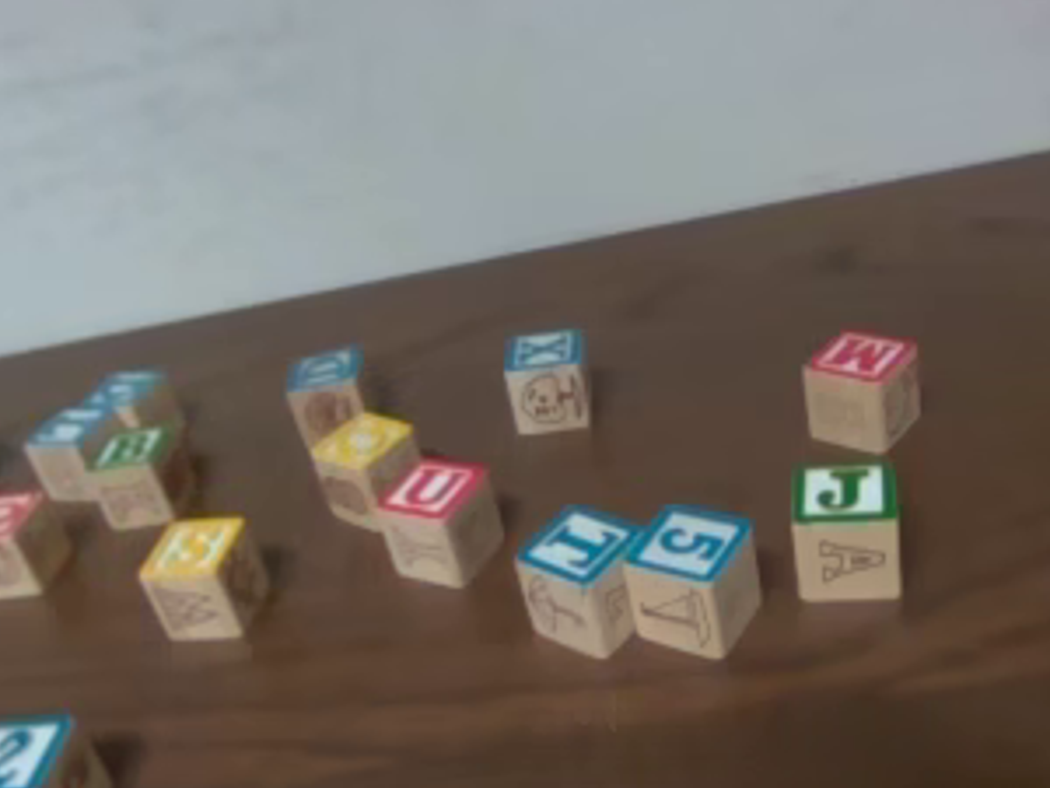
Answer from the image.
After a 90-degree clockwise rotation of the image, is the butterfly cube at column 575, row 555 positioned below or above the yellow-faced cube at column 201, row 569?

below

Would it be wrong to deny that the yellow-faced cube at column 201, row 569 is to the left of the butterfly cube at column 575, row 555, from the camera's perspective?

yes

